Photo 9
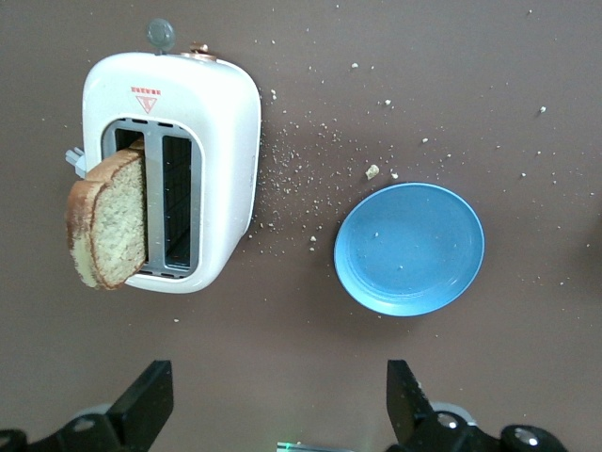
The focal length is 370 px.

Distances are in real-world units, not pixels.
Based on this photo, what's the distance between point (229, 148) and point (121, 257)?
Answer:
It comes to 0.134 m.
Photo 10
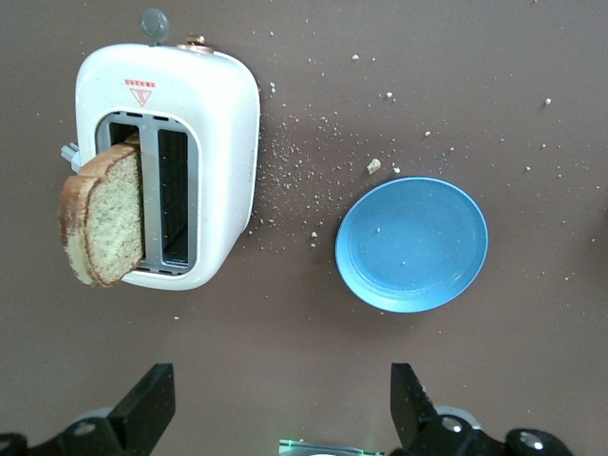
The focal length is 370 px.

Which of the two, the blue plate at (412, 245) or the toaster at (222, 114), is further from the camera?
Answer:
The blue plate is farther.
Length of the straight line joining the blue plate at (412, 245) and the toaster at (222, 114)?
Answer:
Roughly 0.313 m.
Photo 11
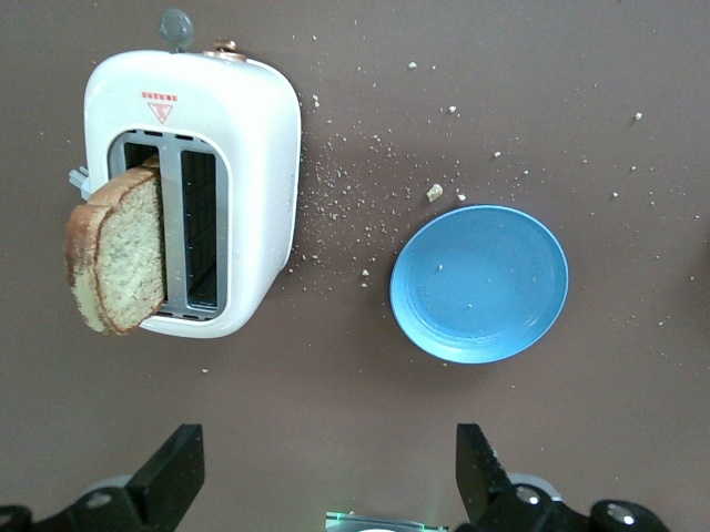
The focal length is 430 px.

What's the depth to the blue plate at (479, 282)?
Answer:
Maybe 0.499 m.
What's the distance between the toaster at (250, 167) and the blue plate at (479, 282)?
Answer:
That's roughly 0.303 m.
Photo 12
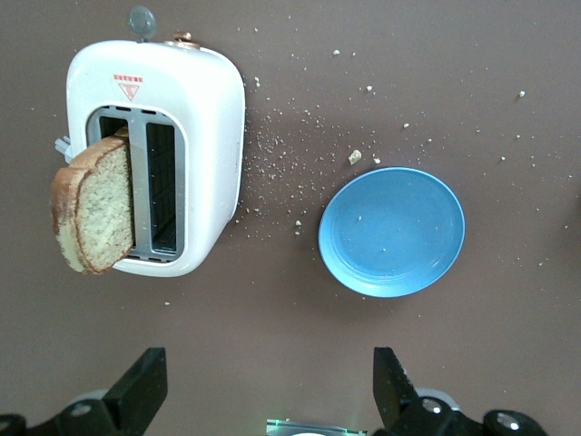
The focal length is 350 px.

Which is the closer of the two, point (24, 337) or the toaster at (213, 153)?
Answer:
The toaster at (213, 153) sits closer.
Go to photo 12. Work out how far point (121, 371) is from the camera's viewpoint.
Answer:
0.644 m or so.
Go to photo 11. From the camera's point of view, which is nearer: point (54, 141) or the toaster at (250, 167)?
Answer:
The toaster at (250, 167) is the nearer one.
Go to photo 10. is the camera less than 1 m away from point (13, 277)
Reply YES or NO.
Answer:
YES
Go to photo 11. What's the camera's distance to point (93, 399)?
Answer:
The camera is 0.605 m from point (93, 399).
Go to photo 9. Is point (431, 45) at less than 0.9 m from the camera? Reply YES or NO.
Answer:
YES
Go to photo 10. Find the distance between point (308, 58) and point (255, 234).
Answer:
That's roughly 0.233 m.
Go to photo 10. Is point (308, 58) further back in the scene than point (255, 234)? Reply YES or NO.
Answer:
NO
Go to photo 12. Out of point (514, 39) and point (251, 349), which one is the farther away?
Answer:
point (251, 349)
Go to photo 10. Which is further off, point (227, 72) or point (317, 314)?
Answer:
The more distant is point (317, 314).
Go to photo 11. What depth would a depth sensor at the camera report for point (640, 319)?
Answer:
Estimated at 0.515 m.
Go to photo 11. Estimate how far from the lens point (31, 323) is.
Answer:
That's 0.557 m.
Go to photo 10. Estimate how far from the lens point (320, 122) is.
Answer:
0.447 m or so.
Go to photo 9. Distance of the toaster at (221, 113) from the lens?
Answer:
About 0.305 m from the camera.
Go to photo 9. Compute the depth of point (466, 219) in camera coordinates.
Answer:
Around 0.470 m.
